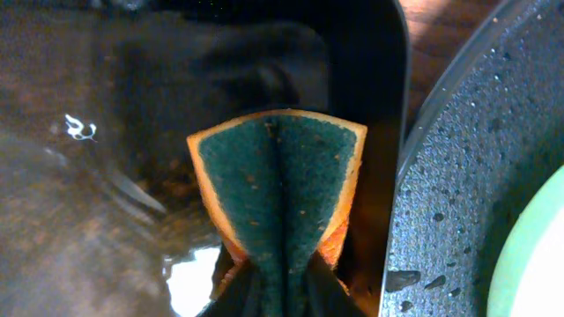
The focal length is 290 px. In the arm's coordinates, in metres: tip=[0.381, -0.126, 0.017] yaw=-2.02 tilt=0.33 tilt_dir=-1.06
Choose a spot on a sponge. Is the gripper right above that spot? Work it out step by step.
Sponge: pixel (277, 158)
Going straight down, the gripper lands at: (281, 260)
Offset right in the picture ~ -0.004 m
Offset up in the picture ~ 0.036 m
Picture right, in the arm's axes = (cos(yaw), sin(yaw)) = (cos(-2.02), sin(-2.02)) = (-0.434, -0.901)
Picture up, in the arm's axes = (-sin(yaw), cos(yaw)) = (0.901, -0.434)
Move = offset right * picture right + offset up * picture up = -0.004 * (-0.434, -0.901) + 0.036 * (0.901, -0.434) = (0.034, -0.012) m
Goal = tip + move = (0.381, -0.126) + (0.034, -0.012) = (0.415, -0.138) m
Length of the move = sqrt(0.034**2 + (-0.012)**2) = 0.036 m
Lined up (within 0.02 m)? 0.036 >= 0.02, so no
